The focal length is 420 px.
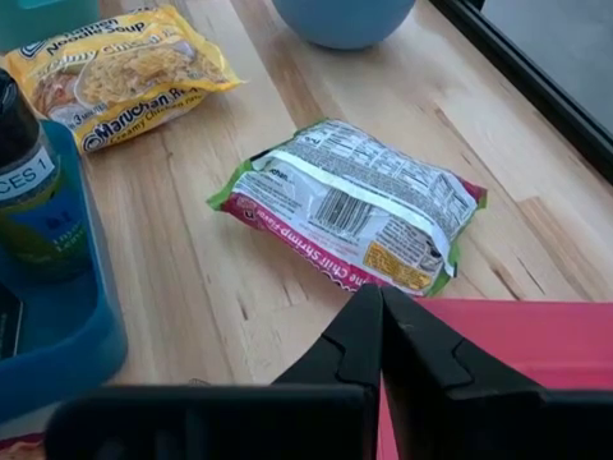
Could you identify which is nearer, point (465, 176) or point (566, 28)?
point (465, 176)

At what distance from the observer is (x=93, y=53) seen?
0.965 feet

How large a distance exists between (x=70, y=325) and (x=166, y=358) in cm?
5.4

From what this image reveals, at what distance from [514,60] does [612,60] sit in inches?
96.78

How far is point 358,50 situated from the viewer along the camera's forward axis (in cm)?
40.1

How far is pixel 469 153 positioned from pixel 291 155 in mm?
160

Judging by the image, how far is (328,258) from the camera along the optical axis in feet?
0.77

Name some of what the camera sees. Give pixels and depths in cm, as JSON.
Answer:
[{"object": "green-edged noodle packet", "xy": [349, 202], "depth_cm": 24.0}]

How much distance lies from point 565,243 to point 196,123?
28.7cm

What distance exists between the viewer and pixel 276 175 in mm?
250

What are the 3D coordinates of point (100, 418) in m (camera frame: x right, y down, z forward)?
(-0.017, 0.016, 0.036)

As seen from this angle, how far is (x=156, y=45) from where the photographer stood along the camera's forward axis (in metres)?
0.31

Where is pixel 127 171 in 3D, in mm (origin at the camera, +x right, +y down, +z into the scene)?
(-120, -39, 291)

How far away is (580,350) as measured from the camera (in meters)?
0.22

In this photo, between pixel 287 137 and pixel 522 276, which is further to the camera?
pixel 287 137

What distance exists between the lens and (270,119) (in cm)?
33.3

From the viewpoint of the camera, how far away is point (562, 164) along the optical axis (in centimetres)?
33.0

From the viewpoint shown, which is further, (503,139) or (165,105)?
(503,139)
